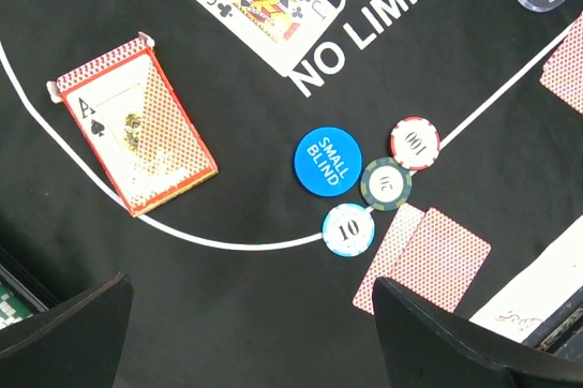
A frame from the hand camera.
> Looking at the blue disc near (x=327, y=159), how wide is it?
Approx. 4.9 centimetres
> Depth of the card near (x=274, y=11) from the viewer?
Approx. 29.7 centimetres
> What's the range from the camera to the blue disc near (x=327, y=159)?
Approx. 30.6 centimetres
